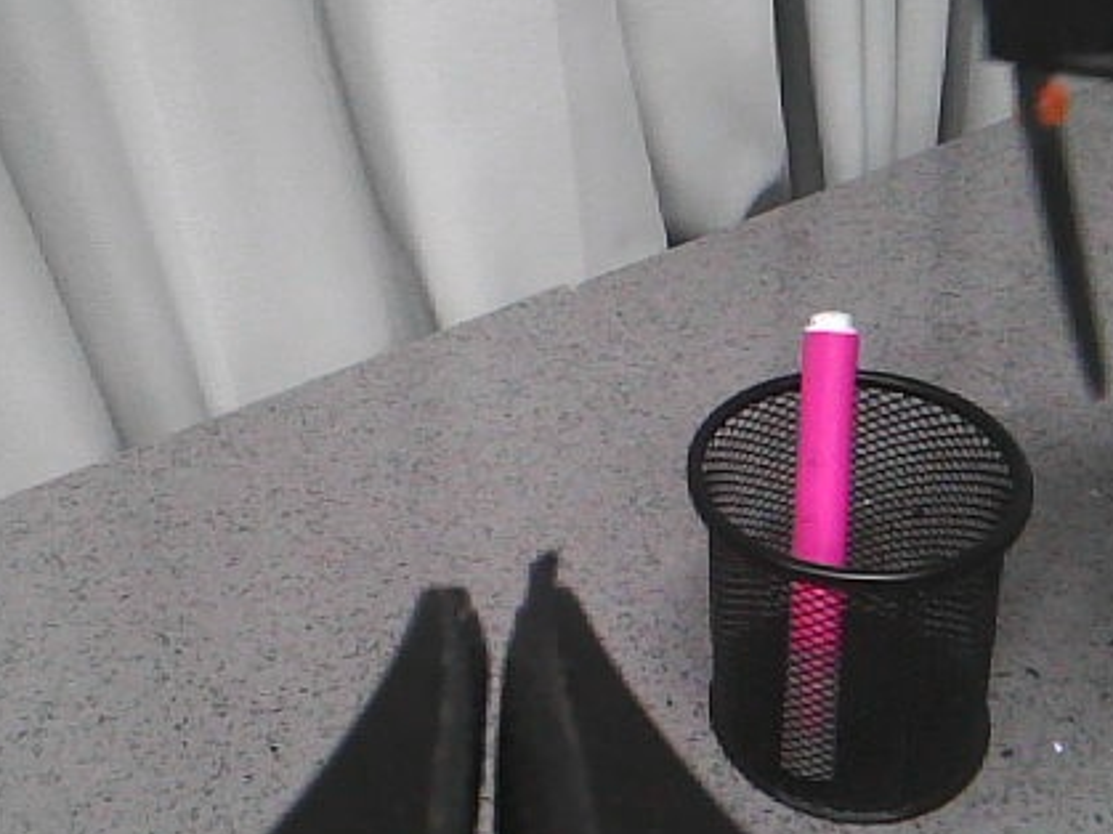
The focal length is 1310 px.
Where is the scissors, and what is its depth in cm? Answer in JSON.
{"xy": [1026, 19], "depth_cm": 25.9}
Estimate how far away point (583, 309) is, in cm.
61.4
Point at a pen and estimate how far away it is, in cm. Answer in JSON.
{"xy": [819, 521], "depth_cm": 34.6}
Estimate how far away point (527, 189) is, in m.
0.599
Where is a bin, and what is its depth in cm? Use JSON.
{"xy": [861, 590], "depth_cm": 31.7}
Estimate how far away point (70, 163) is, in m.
0.517
